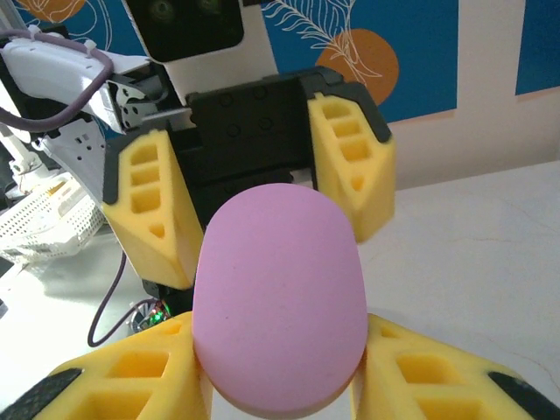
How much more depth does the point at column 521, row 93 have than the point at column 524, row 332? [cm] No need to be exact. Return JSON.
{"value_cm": 25}
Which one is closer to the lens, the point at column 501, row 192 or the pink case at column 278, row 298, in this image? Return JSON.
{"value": "pink case at column 278, row 298"}
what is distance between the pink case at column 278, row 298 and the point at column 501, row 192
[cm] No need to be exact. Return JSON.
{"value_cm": 70}
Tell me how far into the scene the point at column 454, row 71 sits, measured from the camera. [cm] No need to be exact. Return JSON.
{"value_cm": 64}
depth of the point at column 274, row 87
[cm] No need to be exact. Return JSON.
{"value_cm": 16}
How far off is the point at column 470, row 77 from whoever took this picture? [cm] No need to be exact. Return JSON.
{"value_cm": 65}
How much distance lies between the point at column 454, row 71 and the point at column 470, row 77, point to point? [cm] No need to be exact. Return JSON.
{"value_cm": 3}
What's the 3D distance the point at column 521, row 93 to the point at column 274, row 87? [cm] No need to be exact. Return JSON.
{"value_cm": 71}
